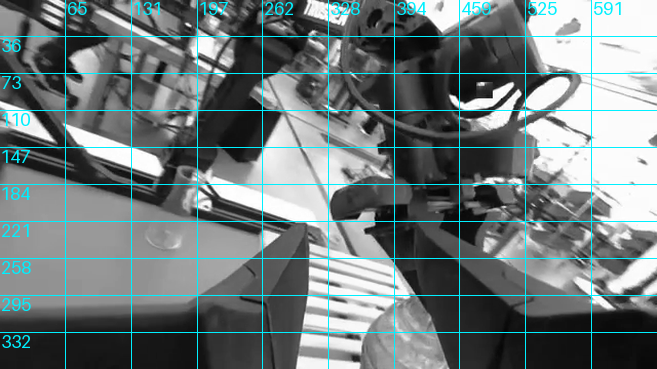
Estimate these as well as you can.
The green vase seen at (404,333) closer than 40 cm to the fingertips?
yep
